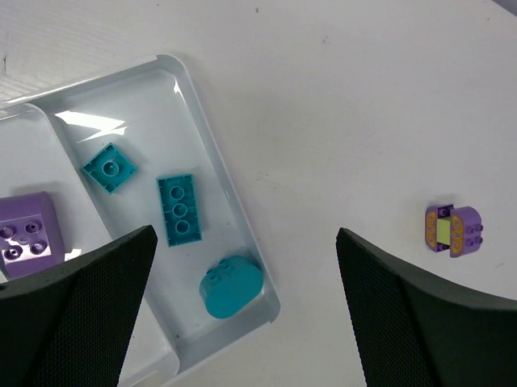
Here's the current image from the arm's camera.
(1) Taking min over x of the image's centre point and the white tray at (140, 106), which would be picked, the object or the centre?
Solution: the object
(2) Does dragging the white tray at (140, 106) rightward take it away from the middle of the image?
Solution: no
